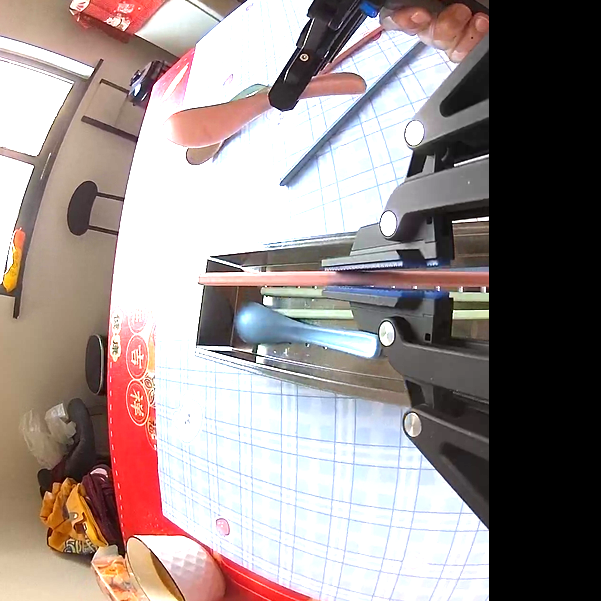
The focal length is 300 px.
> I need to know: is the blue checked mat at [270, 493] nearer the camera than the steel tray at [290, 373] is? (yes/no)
no
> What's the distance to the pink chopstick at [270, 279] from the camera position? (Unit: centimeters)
approx. 13.8 centimeters
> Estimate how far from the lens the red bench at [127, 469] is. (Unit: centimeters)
approx. 43.7 centimeters
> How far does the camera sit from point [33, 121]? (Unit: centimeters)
approx. 108.4 centimeters
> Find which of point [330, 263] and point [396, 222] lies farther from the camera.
point [330, 263]
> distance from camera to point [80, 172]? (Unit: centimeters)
approx. 117.2 centimeters
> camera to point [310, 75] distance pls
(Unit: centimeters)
approx. 14.0 centimeters
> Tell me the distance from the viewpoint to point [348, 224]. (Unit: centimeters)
approx. 21.2 centimeters
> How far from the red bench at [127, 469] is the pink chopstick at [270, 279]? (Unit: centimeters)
approx. 48.7 centimeters
